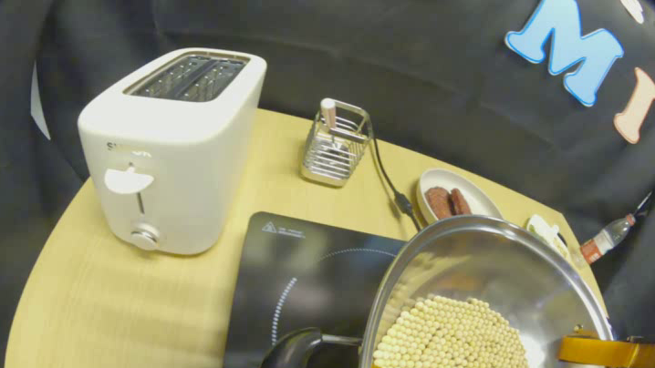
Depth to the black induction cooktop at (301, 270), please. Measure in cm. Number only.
25.2
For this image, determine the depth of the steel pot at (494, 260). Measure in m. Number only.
0.234
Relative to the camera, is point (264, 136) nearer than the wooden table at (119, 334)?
no
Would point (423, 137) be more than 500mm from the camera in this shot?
yes
